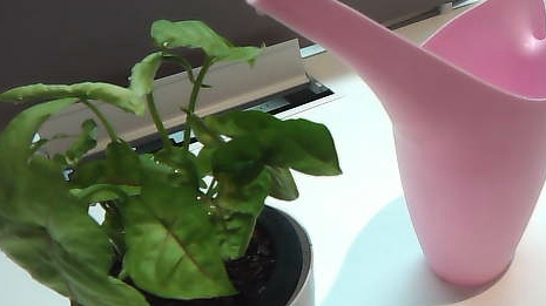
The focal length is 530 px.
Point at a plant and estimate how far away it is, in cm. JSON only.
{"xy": [181, 210], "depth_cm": 22.8}
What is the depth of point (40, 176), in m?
0.164
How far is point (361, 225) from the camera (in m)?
0.534
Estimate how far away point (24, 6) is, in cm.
61.3
